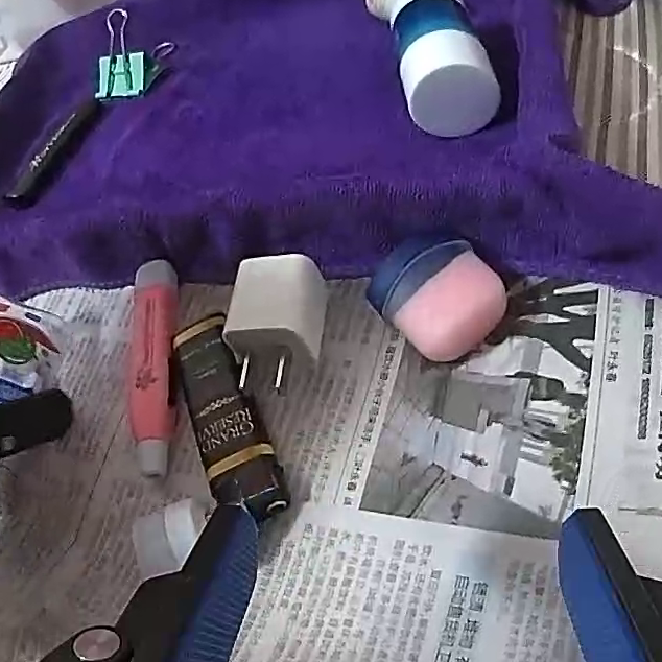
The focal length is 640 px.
(1) If this photo were rotated a quarter turn anticlockwise, which part would the dark gold-banded tube end up in, bottom or top?
1. bottom 2. top
Solution: 1. bottom
(2) If the dark gold-banded tube gets towed away from the middle of the image, which side goes last, left or right?
1. left 2. right
Solution: 2. right
